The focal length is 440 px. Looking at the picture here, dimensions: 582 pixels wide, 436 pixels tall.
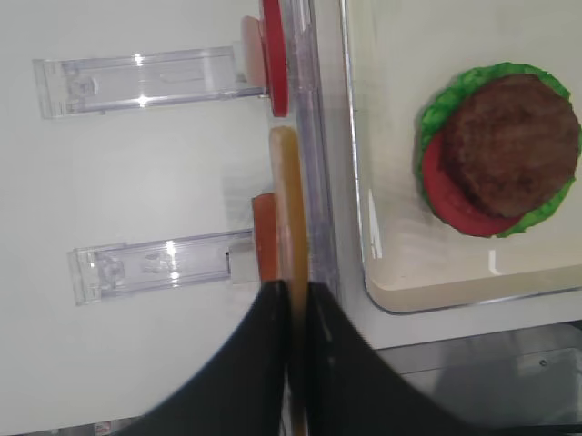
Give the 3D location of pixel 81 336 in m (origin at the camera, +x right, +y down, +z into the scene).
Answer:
(-0.150, 0.099, 0.320)

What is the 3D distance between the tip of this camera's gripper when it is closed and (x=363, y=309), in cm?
23.0

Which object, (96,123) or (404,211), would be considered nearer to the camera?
(96,123)

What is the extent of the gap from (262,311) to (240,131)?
0.230 m

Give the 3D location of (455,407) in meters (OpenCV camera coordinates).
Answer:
(0.130, 0.166, 0.357)

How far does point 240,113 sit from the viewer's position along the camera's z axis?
313 millimetres

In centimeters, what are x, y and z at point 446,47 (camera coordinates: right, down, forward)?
(11.1, -10.8, 32.0)

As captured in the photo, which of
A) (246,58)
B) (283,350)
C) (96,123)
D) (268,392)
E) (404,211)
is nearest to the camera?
(268,392)

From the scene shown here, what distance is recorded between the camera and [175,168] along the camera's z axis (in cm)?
31.3

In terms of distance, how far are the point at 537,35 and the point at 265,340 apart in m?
0.333

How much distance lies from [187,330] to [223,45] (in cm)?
20.4

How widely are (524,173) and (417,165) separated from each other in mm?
69

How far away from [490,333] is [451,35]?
227 millimetres

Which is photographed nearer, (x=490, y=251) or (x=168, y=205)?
(x=168, y=205)

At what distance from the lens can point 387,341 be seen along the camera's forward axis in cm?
34.3

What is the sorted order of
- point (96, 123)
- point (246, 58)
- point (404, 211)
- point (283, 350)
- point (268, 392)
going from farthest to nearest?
point (404, 211), point (96, 123), point (246, 58), point (283, 350), point (268, 392)

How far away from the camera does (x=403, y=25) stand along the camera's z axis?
317 millimetres

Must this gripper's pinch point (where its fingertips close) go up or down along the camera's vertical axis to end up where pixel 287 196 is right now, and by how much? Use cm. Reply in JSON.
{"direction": "up", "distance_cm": 2.8}

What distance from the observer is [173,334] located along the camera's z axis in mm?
325

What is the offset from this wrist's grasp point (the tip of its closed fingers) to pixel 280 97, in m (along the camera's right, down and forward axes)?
(-0.007, -0.084, 0.126)

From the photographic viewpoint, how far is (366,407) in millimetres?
65

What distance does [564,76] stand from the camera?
32.9 cm

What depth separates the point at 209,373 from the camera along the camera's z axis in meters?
0.074

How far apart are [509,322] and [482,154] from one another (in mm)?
146

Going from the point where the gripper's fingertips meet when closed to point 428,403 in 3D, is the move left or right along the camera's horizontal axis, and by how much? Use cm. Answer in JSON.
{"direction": "right", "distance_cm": 1.9}

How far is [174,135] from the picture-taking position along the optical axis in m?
0.311

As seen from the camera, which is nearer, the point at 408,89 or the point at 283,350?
the point at 283,350
